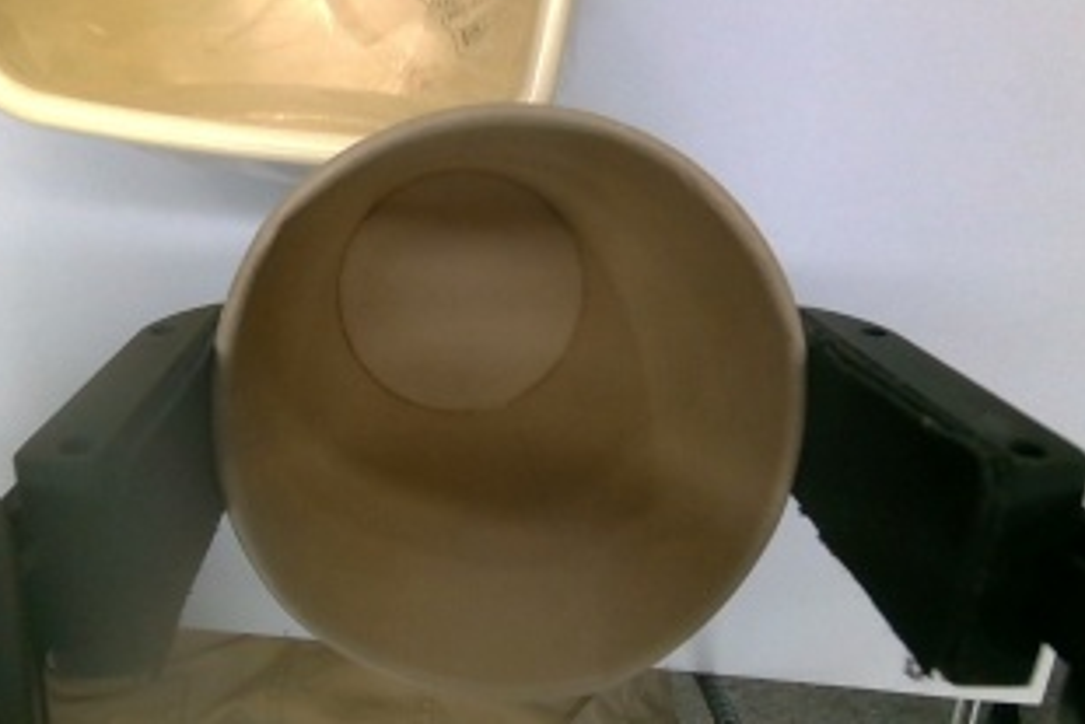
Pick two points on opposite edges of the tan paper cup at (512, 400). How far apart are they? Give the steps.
Actual span ≈ 6.8 cm
Opposite edges: (218, 400), (799, 400)
Span in the image = 799 - 218 = 581 px
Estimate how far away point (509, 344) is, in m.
0.178
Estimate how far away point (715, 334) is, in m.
0.108
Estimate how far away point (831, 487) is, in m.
0.088
